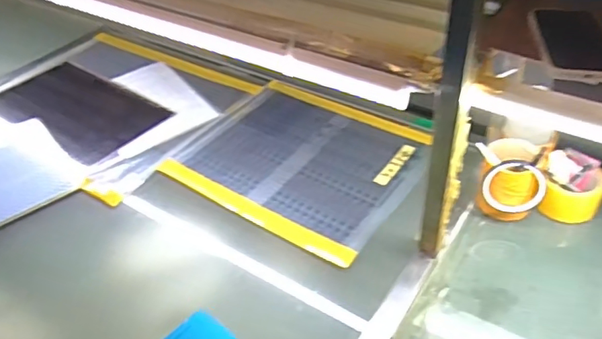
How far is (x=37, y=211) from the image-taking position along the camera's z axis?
910 mm

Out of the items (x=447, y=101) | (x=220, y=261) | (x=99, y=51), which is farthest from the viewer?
(x=99, y=51)

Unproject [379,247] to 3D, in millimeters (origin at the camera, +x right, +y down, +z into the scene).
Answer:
(120, 120, 798)

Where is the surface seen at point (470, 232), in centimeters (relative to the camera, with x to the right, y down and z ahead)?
(26.9, 10.0, 82.5)

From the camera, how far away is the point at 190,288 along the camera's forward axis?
78.5 cm

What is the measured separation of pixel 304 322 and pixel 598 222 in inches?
18.79

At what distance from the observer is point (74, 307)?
0.76 metres

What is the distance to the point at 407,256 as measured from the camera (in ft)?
2.57

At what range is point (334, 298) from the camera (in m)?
0.75

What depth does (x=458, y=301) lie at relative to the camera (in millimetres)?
729

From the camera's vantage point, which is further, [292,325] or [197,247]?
[197,247]

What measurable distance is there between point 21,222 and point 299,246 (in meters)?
0.48

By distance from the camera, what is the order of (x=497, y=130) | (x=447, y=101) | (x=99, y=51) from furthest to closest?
(x=99, y=51)
(x=497, y=130)
(x=447, y=101)

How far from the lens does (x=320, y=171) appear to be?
93.6 centimetres

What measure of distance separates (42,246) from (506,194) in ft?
2.42

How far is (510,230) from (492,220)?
0.104 ft

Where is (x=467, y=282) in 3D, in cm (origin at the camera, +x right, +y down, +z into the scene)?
(24.0, 16.2, 75.0)

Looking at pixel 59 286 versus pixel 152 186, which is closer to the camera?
pixel 59 286

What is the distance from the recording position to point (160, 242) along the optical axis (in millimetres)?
851

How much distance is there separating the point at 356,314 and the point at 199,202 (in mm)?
348

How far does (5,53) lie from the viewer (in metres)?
2.27

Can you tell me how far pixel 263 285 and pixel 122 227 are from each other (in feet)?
0.89

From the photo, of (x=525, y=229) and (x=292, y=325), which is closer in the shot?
(x=292, y=325)
